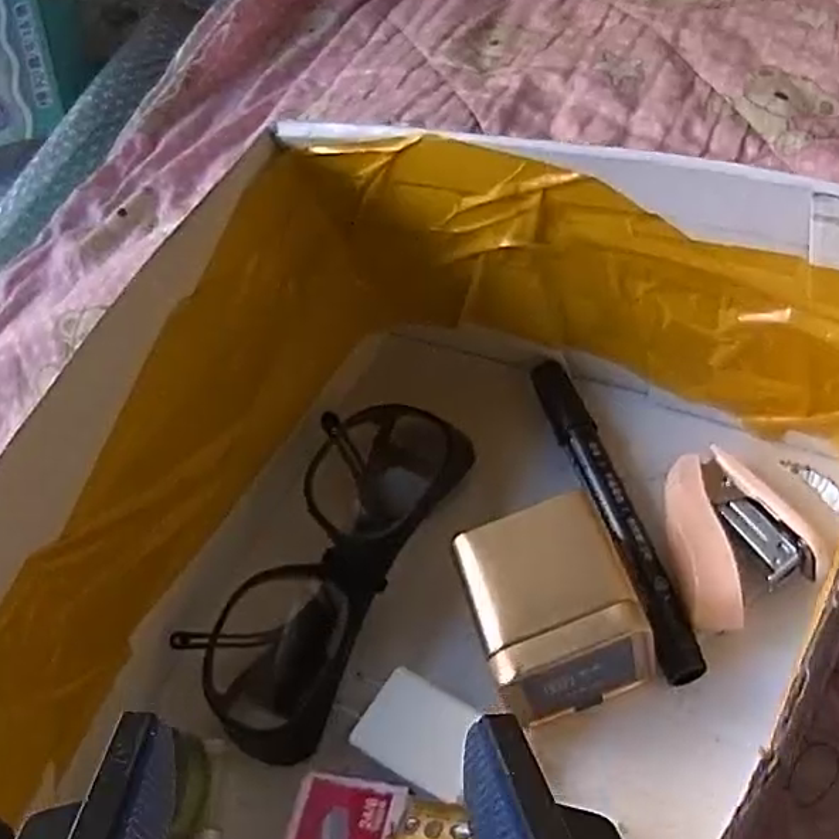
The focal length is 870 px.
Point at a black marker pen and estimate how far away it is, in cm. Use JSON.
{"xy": [573, 424], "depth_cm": 30.5}
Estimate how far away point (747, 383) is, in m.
0.262
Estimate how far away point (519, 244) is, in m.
0.272
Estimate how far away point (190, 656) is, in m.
0.329
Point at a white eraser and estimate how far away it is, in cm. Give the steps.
Position in the image: (415, 724)
Edge pixels: (398, 777), (450, 694)
Size in the image = √((450 − 398)² + (777 − 694)²) = 98 px
Physical size ≈ 3.0 cm
Depth = focal length × physical size / size in the image = 870 × 3.0 / 98 = 26.6 cm
